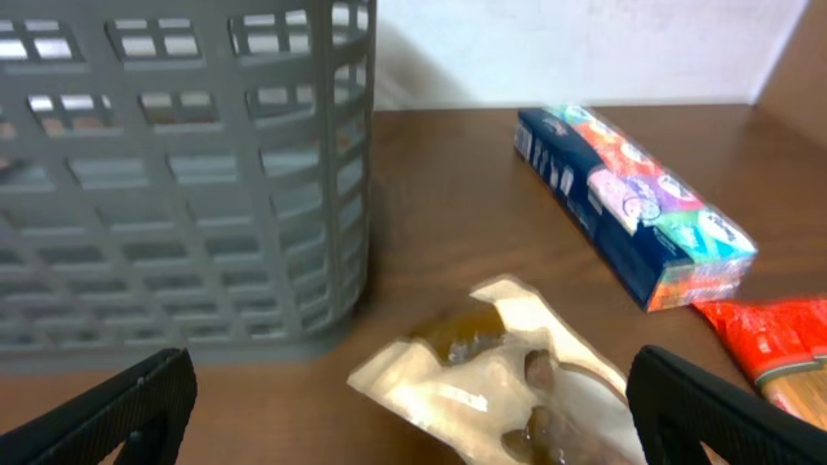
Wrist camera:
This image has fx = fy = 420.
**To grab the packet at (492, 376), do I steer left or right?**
right

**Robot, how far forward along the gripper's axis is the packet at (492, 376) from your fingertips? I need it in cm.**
9.6

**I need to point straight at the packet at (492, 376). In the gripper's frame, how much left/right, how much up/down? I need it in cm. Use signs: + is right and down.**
4.3, 8.9

